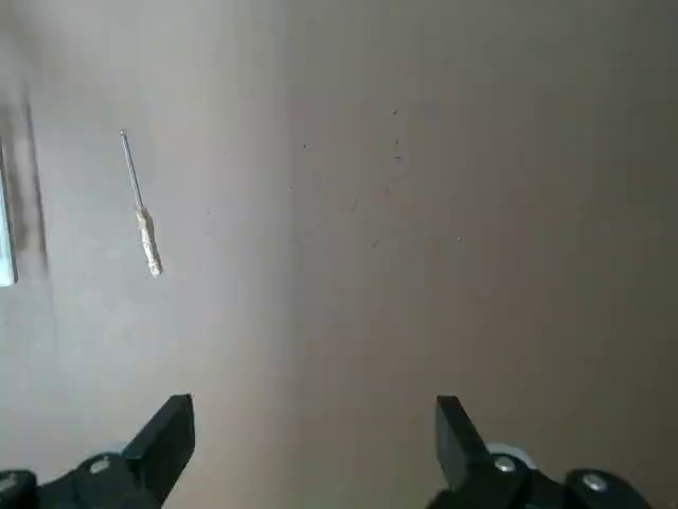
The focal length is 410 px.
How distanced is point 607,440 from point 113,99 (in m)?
0.822

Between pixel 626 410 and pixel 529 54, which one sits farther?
pixel 626 410

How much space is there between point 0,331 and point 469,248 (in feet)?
2.217

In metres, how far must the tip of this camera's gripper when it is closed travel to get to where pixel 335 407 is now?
0.464

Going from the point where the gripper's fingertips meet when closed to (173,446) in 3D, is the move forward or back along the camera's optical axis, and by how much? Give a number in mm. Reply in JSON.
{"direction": "back", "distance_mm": 33}

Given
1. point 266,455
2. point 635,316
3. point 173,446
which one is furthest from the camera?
point 266,455

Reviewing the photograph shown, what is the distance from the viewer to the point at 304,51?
19.91 inches

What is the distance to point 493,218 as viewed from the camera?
0.533m

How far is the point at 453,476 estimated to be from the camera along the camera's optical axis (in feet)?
0.382

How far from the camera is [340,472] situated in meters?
0.609

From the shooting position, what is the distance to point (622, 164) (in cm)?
51.5

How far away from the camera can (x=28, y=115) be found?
53.3 cm

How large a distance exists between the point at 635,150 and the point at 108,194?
685mm

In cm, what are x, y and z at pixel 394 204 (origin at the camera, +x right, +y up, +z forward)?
(7.1, 6.8, 53.5)

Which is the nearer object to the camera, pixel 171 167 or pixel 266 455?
pixel 171 167

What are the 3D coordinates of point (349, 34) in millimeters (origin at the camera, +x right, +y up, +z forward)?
(11, 272, 500)

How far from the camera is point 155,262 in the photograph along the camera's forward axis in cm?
56.2

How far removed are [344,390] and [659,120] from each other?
53.6 centimetres

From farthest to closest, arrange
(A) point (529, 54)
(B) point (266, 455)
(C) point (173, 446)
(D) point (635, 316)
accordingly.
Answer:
(B) point (266, 455), (D) point (635, 316), (A) point (529, 54), (C) point (173, 446)

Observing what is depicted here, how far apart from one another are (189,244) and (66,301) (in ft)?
0.664

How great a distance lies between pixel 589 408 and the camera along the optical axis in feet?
1.886

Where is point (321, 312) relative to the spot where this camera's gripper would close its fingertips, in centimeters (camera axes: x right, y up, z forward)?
(-1.7, -2.2, 41.0)

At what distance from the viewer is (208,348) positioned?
58.2 centimetres

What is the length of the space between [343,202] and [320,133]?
9.2 cm

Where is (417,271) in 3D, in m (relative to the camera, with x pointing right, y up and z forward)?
(0.104, -0.021, 0.550)

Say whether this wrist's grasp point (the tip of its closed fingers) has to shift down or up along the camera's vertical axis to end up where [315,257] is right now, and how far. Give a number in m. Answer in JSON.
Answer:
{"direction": "up", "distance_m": 0.053}

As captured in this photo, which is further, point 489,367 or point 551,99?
point 489,367
